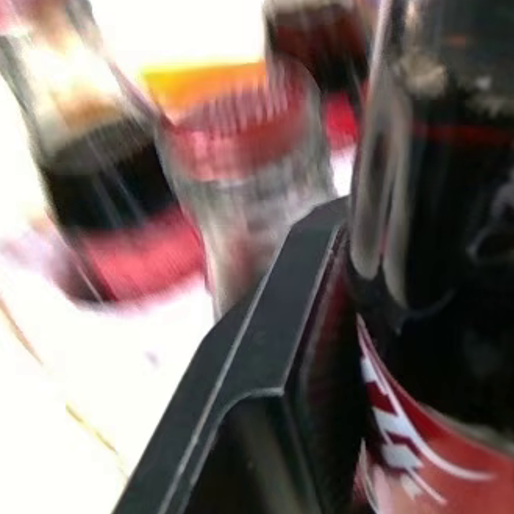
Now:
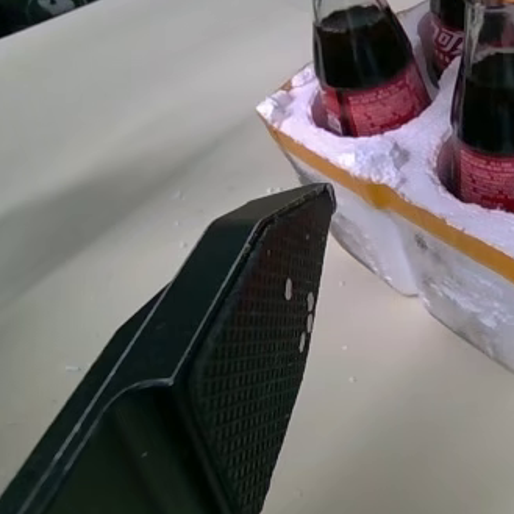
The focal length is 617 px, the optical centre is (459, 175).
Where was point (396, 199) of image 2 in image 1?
hidden
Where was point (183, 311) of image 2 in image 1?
on the gripper
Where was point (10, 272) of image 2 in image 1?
out of view
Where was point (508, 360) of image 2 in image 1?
out of view
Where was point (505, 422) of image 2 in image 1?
out of view
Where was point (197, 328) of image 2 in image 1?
on the gripper
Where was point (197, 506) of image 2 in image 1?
on the gripper
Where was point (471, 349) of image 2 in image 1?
out of view
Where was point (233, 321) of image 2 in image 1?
on the gripper
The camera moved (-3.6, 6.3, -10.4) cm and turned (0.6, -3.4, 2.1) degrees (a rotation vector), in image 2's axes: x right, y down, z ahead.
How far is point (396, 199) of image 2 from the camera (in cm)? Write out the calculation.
Same point in image 1: hidden, so can't triangulate
Estimated depth ~ 25.8 cm
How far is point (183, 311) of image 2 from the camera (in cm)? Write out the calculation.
Same point in image 1: it moves with the camera, so can't triangulate
Estimated depth ~ 6.3 cm
